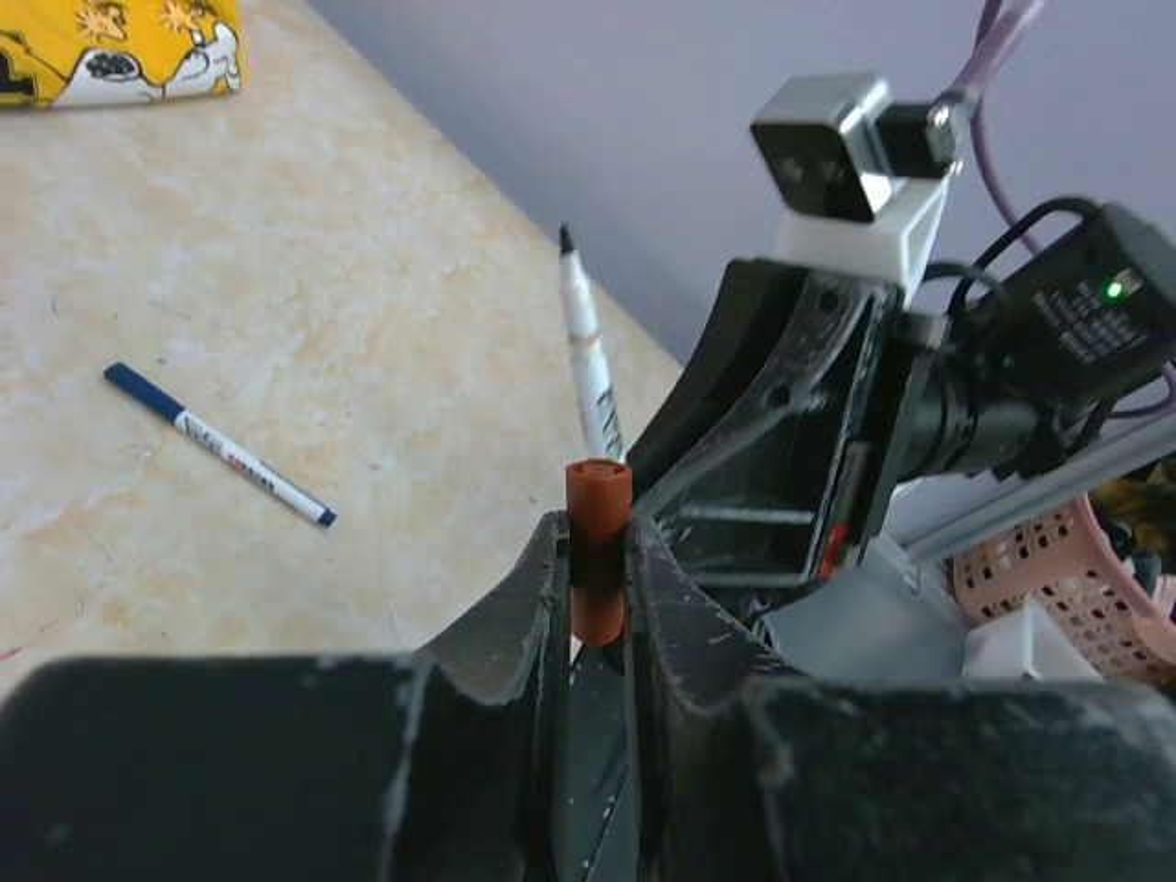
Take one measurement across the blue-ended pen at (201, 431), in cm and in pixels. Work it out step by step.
True size ~ 14.1 cm
Edges: (110, 367), (330, 523)
Apparent size = sqrt((330 - 110)**2 + (523 - 367)**2) = 270 px
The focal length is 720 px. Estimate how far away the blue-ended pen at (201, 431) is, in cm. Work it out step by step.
Distance from the camera = focal length * true size / apparent size = 720 * 14.1 / 270 = 37.6 cm
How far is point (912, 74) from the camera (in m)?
0.583
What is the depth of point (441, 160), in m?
0.684
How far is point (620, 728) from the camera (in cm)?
45.7
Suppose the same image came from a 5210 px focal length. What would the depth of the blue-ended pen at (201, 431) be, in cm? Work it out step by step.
Distance from the camera = focal length * true size / apparent size = 5210 * 14.1 / 270 = 272.1 cm
